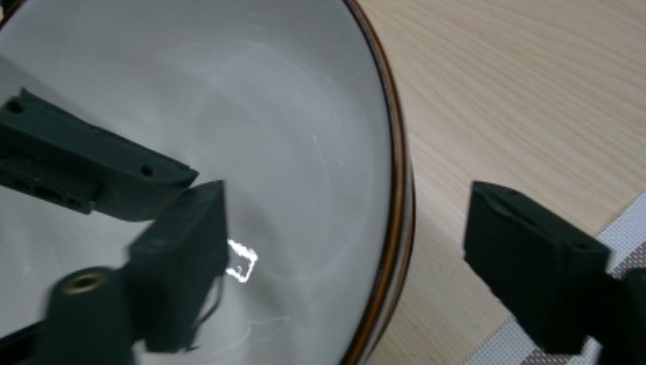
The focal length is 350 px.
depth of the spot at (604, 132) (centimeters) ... 21
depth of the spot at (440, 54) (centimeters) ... 24
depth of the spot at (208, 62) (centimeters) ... 14
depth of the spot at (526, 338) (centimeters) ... 16
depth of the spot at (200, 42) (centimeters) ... 13
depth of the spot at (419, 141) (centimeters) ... 21
